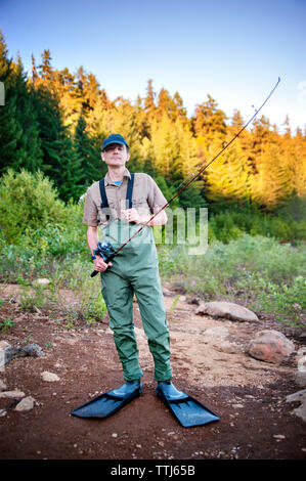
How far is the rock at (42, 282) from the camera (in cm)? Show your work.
Endpoints: (32, 282), (50, 281)
True span ≈ 31.4 cm
Span in the image = √((50 - 32)² + (282 - 281)²) = 18 px
Focal length ≈ 310 px
Distance = focal length × true span / span in the image = 310 × 31.4 / 18 = 540.8 cm
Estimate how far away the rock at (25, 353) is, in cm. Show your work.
Endpoints: (3, 357), (42, 349)
True span ≈ 37.5 cm
Span in the image = √((42 - 3)² + (357 - 349)²) = 40 px
Distance = focal length × true span / span in the image = 310 × 37.5 / 40 = 290.6 cm
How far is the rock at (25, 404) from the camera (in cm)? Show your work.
Endpoints: (32, 397), (18, 412)
True span ≈ 14.5 cm
Span in the image = √((32 - 18)² + (412 - 397)²) = 21 px
Distance = focal length × true span / span in the image = 310 × 14.5 / 21 = 214.0 cm
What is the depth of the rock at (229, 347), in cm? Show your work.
Endpoints: (217, 345), (241, 351)
True span ≈ 29.1 cm
Span in the image = √((241 - 217)² + (351 - 345)²) = 25 px
Distance = focal length × true span / span in the image = 310 × 29.1 / 25 = 360.8 cm
